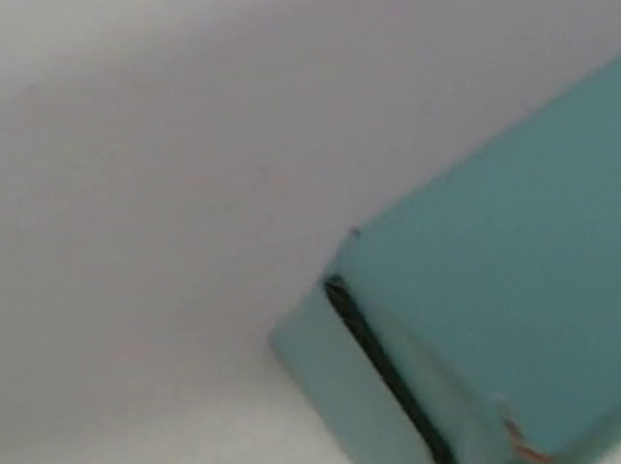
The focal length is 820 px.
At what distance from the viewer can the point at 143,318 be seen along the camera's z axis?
200 mm

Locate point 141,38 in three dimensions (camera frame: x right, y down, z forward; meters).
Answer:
(-0.043, -0.049, 0.214)

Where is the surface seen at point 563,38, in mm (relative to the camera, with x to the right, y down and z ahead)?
(72, -55, 227)

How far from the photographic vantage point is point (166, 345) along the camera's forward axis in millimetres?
200

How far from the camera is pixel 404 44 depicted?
0.221 metres

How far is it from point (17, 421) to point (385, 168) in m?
0.107

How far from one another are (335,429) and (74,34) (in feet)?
0.388

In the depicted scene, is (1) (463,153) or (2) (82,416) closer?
(2) (82,416)

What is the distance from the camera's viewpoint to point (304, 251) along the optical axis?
0.207m

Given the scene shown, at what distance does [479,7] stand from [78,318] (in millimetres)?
134

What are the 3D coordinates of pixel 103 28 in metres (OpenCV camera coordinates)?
(-0.052, -0.052, 0.213)

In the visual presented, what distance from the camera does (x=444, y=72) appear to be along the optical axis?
0.724 feet

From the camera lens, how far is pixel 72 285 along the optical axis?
0.657ft

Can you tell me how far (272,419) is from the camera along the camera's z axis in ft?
0.652

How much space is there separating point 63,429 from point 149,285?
0.125 feet

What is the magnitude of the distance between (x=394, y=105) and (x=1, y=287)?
0.107 m

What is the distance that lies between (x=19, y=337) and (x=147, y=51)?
0.254ft

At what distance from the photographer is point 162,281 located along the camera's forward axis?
0.202 meters

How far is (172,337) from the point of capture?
0.200 metres
